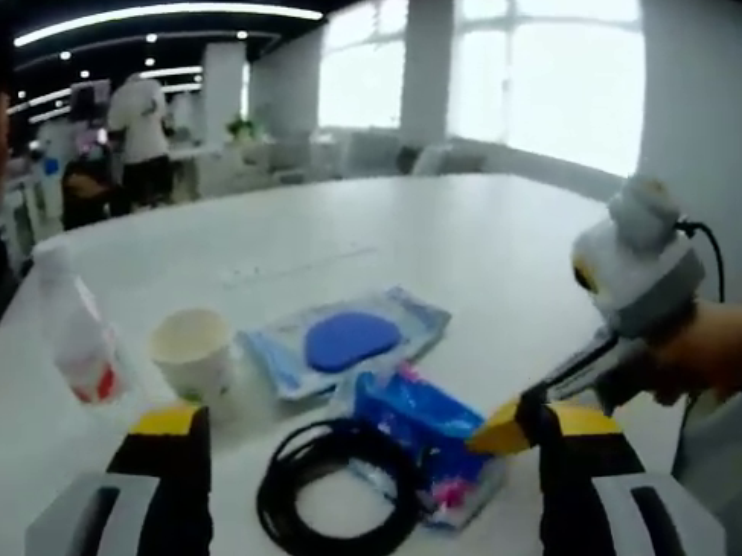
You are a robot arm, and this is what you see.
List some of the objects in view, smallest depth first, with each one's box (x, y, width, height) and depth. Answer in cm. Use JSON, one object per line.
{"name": "blue plastic packet", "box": [331, 364, 175, 166], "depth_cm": 20.8}
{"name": "paper cup", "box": [149, 309, 84, 101], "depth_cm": 21.6}
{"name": "blue wet wipes pack", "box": [238, 286, 213, 115], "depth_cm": 37.1}

